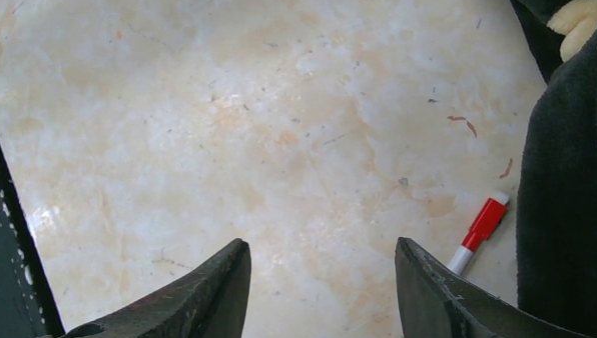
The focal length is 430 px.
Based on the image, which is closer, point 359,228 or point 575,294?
point 575,294

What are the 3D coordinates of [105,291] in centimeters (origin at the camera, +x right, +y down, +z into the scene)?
(-13.7, 8.8, 31.7)

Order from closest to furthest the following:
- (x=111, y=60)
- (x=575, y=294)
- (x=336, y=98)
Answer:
1. (x=575, y=294)
2. (x=336, y=98)
3. (x=111, y=60)

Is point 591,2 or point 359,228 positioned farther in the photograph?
point 359,228

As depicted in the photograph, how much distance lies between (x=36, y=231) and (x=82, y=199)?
4.4 centimetres

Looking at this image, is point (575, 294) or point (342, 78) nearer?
point (575, 294)

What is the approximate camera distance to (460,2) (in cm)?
29.1

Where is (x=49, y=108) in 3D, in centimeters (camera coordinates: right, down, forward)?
(-19.5, -4.7, 35.9)

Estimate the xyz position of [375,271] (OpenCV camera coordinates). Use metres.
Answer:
(0.050, 0.066, 0.272)

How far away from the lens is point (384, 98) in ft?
0.956

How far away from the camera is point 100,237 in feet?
1.069

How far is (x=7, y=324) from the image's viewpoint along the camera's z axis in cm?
32.9

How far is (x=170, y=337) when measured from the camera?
0.076 metres

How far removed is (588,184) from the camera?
163mm

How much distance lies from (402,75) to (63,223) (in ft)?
0.886

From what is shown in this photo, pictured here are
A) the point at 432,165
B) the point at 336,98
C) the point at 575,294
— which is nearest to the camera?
the point at 575,294

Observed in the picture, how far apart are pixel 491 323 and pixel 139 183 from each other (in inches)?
11.51

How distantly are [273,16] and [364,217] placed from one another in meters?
0.161

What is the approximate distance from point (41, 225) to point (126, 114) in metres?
0.106

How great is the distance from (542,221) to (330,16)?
0.206 m

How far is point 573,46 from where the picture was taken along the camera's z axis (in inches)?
7.64

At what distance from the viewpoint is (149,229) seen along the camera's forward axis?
31.7cm

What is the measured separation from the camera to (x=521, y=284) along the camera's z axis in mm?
182
